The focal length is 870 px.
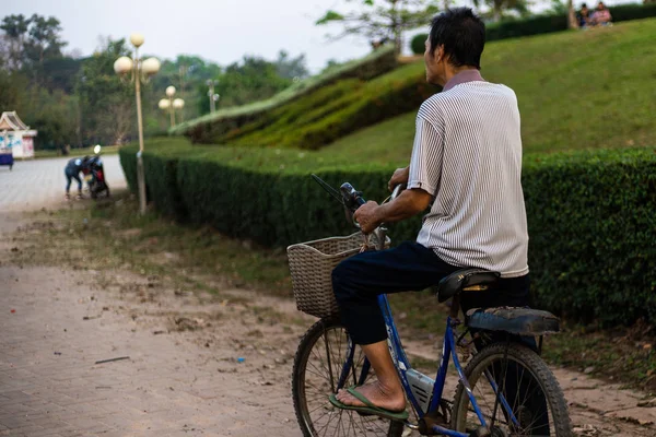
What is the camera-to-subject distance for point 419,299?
912cm

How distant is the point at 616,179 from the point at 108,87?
45.1ft

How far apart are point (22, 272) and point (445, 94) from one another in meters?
8.96

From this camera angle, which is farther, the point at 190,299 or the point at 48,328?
the point at 190,299

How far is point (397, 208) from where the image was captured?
3.49 metres

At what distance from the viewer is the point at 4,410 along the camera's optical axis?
5.32 metres

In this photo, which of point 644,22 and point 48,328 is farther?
point 644,22

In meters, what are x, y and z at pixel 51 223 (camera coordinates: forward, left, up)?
(17.14, 5.43, -0.10)

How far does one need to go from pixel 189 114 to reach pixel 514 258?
45.0m

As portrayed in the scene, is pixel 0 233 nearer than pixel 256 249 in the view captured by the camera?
No

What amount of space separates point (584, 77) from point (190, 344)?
1426 centimetres

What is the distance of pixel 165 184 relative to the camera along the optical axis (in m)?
17.0

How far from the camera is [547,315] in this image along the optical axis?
3.12m

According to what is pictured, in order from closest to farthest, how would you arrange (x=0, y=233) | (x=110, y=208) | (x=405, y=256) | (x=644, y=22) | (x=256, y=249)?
(x=405, y=256) → (x=256, y=249) → (x=0, y=233) → (x=110, y=208) → (x=644, y=22)

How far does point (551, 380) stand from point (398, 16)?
32694 mm

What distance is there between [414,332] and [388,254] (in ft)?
15.4

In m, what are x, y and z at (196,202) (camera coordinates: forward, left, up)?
(15.52, 2.35, 0.28)

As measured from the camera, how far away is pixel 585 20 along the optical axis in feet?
96.8

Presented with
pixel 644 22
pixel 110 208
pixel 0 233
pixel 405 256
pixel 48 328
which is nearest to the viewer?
pixel 405 256

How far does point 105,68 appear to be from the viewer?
18344mm

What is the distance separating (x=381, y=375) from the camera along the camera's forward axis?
12.5ft

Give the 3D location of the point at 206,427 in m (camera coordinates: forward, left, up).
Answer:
(5.05, 0.71, -1.21)

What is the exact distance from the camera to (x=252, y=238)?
43.5 ft
